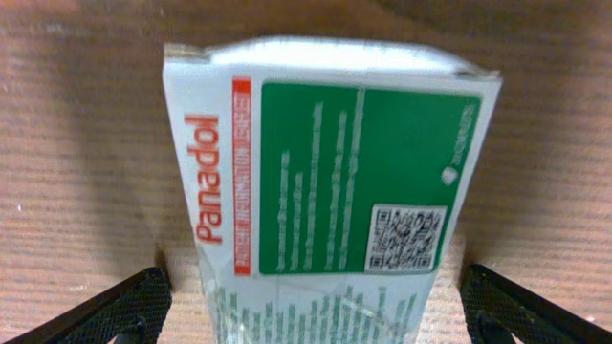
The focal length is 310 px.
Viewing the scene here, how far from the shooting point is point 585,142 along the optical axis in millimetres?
82

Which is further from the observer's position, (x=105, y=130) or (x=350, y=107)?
(x=105, y=130)

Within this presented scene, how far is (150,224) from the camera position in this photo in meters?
0.094

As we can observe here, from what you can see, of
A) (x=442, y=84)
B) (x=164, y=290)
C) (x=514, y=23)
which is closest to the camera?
(x=442, y=84)

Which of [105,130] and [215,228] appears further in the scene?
[105,130]

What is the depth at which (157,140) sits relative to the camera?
84 mm

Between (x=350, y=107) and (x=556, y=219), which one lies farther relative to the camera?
(x=556, y=219)

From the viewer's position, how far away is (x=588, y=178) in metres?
0.085

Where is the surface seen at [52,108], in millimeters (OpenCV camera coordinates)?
(-68, -17, 82)

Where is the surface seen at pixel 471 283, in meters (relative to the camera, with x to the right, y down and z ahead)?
(0.048, 0.033, 0.091)

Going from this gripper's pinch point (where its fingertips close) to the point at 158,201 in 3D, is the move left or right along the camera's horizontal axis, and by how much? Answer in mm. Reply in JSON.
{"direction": "left", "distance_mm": 43}

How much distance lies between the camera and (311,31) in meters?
0.073

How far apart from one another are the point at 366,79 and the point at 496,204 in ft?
0.210

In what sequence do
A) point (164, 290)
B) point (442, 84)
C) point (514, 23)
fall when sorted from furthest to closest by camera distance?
point (164, 290), point (514, 23), point (442, 84)

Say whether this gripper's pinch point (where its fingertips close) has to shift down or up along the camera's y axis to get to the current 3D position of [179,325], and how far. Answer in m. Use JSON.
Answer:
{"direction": "down", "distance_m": 0.020}

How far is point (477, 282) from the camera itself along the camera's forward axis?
8.7cm

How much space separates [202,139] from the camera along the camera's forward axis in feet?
0.165

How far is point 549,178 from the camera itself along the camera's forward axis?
0.281 feet

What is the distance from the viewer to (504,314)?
0.076 metres

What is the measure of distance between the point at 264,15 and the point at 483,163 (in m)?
0.069

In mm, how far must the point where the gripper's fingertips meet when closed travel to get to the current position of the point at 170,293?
47

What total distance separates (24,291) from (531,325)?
15.1 centimetres

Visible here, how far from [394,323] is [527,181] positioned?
0.056 m

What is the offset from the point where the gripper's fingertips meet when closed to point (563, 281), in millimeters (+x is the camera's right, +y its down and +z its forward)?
(83, 1, 3)

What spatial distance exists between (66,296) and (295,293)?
94 mm

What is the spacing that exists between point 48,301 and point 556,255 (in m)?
0.168

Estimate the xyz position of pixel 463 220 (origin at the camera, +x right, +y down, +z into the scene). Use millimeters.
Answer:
(46, 14, 91)
